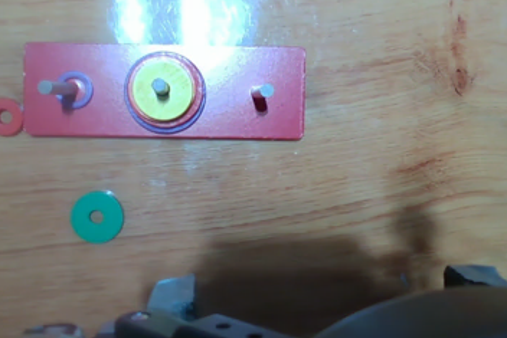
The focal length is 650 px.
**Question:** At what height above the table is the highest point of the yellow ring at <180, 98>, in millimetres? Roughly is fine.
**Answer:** around 45 mm

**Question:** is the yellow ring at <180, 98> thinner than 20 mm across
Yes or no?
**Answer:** no

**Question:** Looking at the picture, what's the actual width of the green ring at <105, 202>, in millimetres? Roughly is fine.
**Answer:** around 34 mm

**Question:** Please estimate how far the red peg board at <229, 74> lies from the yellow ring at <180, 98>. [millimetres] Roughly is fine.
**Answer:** around 47 mm

